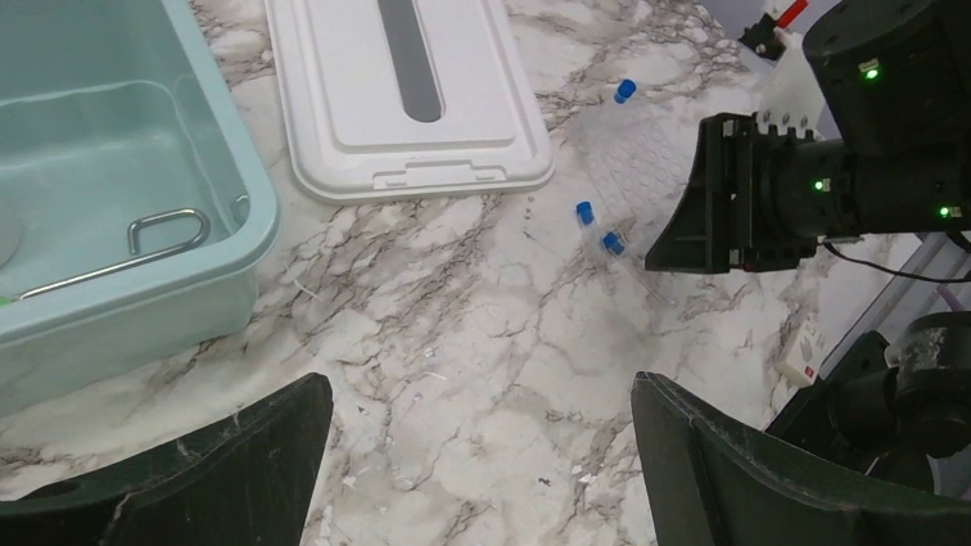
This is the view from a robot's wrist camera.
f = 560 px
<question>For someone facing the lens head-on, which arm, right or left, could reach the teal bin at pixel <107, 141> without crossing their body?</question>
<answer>right</answer>
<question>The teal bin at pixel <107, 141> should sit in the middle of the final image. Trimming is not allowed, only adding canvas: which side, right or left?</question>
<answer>left</answer>
